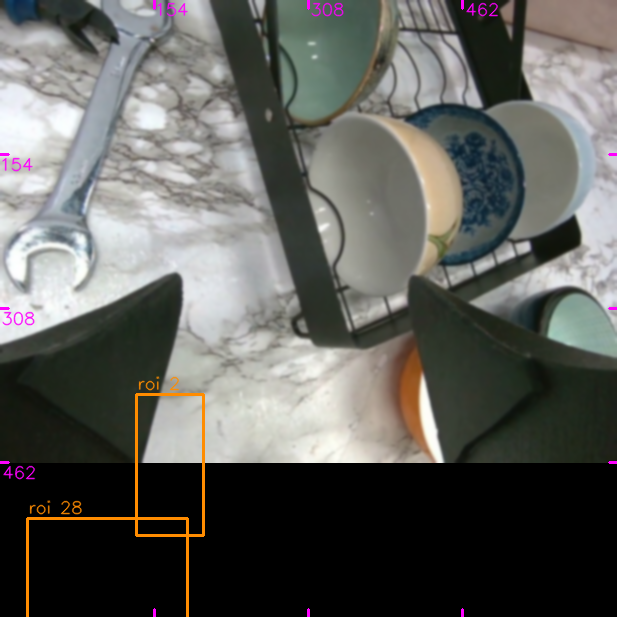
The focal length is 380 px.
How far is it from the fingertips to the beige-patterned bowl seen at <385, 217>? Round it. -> 13 centimeters
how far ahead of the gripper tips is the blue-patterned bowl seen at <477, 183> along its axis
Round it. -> 14 centimeters
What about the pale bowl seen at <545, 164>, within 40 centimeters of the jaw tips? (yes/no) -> yes
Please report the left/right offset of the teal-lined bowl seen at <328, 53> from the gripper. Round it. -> 2 centimeters to the right
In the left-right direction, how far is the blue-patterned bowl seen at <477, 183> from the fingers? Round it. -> 14 centimeters to the right
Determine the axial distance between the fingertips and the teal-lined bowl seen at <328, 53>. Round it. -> 20 centimeters
